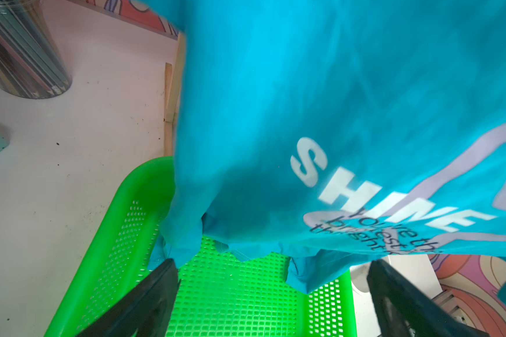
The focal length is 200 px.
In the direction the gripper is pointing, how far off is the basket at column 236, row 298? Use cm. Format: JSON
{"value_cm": 12.9}
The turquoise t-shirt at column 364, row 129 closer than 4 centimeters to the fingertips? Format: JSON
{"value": false}
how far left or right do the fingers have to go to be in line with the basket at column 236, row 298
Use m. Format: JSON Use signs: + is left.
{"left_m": 0.058}
